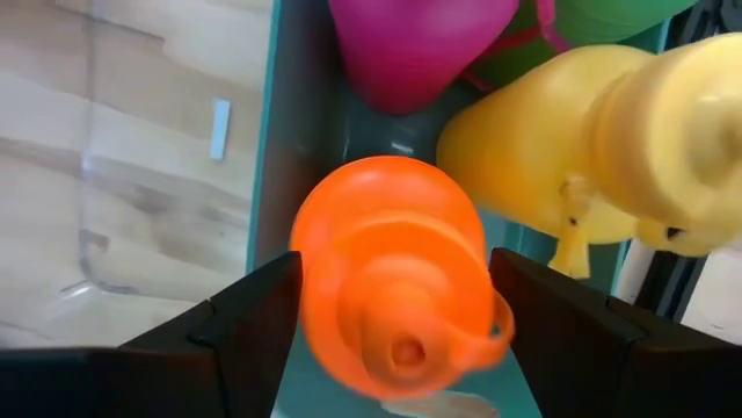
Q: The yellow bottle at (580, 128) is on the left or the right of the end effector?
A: right
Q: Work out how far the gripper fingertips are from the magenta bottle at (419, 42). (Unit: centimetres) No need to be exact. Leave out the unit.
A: 8
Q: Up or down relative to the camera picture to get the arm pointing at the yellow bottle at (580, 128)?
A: up
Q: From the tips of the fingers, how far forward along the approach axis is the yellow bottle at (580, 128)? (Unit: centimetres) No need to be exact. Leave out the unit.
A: 2
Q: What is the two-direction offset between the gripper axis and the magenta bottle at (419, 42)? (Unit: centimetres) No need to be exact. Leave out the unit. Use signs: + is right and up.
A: (1, 6)
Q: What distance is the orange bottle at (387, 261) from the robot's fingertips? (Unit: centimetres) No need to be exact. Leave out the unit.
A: 2
